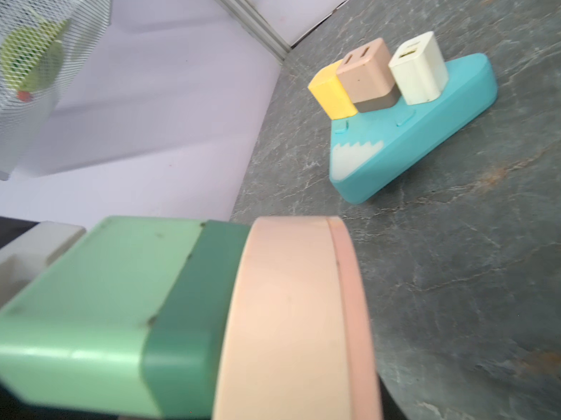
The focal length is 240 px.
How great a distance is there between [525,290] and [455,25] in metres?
0.22

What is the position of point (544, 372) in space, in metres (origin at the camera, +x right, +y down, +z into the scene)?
(0.125, 0.072, 0.108)

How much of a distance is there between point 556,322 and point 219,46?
593 millimetres

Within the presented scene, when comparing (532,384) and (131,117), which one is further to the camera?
(131,117)

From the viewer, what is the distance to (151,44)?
43.5cm

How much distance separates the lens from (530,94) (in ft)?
0.49

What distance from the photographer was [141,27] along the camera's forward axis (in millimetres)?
426

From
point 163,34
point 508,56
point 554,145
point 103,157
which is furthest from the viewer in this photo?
point 163,34

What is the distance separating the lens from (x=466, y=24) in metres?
0.20

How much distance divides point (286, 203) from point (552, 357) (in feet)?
0.84

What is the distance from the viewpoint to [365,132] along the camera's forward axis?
197 mm

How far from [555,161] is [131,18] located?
57.4 cm

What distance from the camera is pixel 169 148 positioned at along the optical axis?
17.92 inches

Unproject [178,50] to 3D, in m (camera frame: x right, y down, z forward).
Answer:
(-0.190, -0.280, 0.458)

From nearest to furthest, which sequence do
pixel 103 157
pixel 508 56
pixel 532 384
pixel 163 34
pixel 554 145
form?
pixel 532 384 < pixel 554 145 < pixel 508 56 < pixel 103 157 < pixel 163 34

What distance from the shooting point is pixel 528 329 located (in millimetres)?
116

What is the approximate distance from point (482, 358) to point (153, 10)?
612 millimetres

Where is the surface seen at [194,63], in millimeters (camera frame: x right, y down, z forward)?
(-167, -267, 474)

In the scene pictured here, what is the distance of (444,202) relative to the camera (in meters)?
0.17

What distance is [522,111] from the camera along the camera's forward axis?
14.8 cm

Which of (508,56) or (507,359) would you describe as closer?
(507,359)

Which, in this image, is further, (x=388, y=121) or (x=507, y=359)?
(x=388, y=121)

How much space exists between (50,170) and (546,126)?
1.801 feet
